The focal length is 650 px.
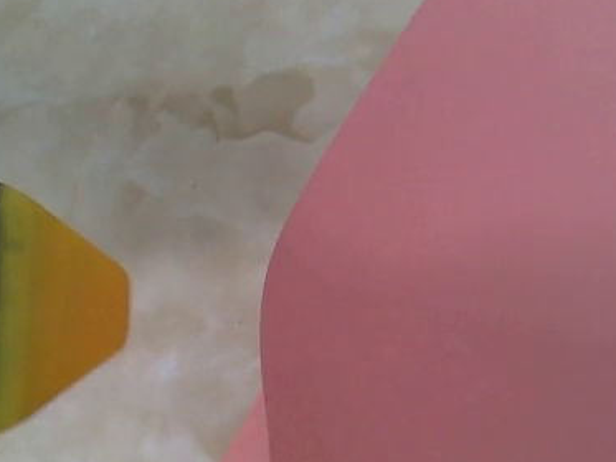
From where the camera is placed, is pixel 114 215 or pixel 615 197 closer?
pixel 615 197

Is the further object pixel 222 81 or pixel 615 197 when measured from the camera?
pixel 222 81

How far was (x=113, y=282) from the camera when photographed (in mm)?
95

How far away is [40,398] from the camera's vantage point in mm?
82

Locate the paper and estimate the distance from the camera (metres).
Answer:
[517, 289], 0.183 metres

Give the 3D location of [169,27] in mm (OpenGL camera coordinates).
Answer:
(-54, 78, -251)

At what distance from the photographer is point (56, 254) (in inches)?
3.30

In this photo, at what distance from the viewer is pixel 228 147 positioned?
0.744ft

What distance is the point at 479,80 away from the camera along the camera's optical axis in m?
0.205

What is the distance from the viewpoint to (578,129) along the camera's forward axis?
19.0cm

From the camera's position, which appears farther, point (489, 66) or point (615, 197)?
point (489, 66)

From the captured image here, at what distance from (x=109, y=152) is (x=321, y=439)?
0.433 feet

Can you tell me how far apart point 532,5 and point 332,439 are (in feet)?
0.476

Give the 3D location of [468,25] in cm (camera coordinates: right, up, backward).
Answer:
(5.0, 6.5, -21.2)

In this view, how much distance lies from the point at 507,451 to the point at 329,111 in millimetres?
118

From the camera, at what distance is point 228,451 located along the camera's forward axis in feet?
0.639

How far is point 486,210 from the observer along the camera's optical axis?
192mm
